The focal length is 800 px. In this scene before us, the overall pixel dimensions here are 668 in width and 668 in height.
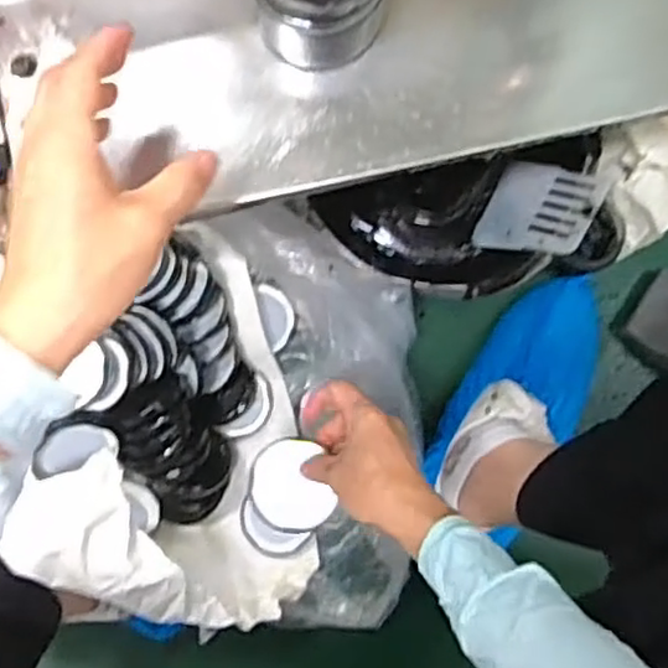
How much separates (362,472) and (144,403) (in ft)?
0.73

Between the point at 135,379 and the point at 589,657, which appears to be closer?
the point at 589,657

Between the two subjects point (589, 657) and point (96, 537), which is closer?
point (589, 657)

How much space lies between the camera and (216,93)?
1.402 feet

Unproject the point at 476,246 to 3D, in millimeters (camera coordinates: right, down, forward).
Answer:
(125, -78, 699)

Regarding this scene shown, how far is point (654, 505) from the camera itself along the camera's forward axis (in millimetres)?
432

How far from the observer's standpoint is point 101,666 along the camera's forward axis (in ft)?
2.43

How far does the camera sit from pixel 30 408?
29.1 centimetres

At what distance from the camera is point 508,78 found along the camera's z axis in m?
0.63

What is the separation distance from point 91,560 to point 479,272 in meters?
0.37

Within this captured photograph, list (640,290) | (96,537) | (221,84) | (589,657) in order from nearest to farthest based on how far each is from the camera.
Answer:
(589,657)
(221,84)
(96,537)
(640,290)

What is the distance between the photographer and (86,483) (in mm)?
562

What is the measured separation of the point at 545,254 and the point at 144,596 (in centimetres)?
40.1

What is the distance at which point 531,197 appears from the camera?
2.241 ft

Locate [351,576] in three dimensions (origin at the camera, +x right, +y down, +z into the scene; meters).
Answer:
(0.015, 0.206, 0.706)

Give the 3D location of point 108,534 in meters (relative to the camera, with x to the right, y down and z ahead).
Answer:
(-0.153, 0.135, 0.560)

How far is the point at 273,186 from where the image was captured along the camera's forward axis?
0.41 m

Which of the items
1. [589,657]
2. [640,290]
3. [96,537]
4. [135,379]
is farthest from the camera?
[640,290]

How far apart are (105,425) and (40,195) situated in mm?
382

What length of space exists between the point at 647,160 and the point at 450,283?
186 mm

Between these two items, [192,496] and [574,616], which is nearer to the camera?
[574,616]

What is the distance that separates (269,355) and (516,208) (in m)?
0.25

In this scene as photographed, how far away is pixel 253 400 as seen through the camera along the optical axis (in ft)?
2.31
